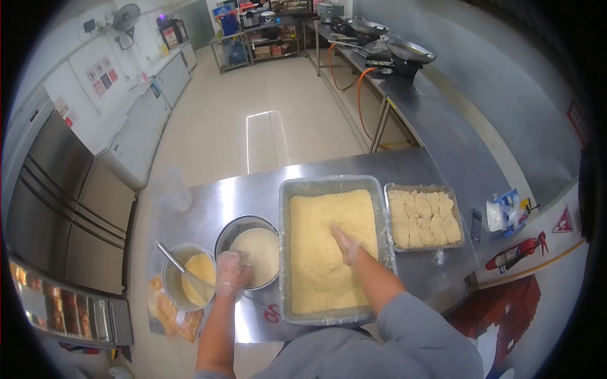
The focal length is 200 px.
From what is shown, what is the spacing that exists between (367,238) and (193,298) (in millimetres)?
685

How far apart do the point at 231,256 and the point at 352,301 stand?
41.3cm

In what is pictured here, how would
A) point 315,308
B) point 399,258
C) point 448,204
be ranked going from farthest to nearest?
point 448,204 > point 399,258 > point 315,308

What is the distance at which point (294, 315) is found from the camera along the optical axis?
0.482 meters

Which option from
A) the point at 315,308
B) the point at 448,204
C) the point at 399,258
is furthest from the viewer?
the point at 448,204

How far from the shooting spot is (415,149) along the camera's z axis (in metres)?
0.884

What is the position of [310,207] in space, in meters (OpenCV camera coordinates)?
(0.046, 0.052, 0.697)

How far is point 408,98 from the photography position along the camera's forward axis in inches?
54.10

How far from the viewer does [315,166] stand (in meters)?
1.052

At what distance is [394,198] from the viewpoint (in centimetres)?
73.6

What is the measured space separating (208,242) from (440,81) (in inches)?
75.16

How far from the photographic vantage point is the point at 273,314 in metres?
0.569

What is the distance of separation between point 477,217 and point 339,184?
785 mm

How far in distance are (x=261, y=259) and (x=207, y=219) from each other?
0.343 metres

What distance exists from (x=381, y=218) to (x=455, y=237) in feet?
1.371

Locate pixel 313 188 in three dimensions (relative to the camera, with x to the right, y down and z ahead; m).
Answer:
(0.055, -0.014, 0.670)

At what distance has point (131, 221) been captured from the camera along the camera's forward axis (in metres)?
1.645

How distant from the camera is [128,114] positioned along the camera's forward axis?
1769 mm

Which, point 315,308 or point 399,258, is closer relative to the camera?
point 315,308

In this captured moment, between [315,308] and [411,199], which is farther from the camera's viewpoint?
[411,199]

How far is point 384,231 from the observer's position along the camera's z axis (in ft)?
1.820

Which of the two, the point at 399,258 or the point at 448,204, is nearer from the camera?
the point at 399,258

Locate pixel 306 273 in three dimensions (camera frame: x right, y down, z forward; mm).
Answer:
(29, 255, 577)
